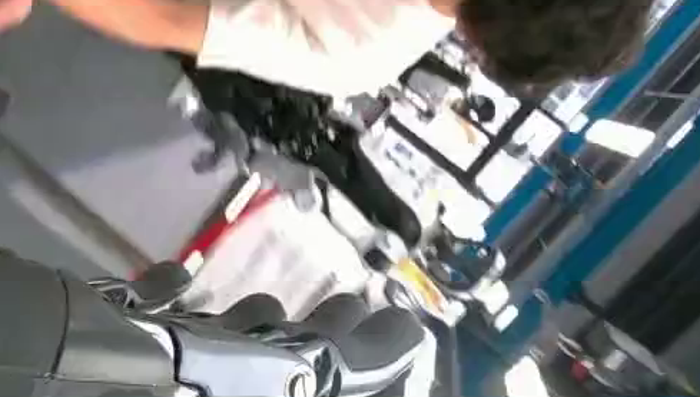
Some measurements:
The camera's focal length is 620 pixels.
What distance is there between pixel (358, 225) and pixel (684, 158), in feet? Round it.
~10 ft
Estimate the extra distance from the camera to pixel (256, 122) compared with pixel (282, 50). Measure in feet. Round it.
~4 ft
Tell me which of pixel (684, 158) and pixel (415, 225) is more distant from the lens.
pixel (684, 158)
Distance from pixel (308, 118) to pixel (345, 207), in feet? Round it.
~1 ft
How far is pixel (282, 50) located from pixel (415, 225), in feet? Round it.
~4 ft
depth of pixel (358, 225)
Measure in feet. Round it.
~6 ft
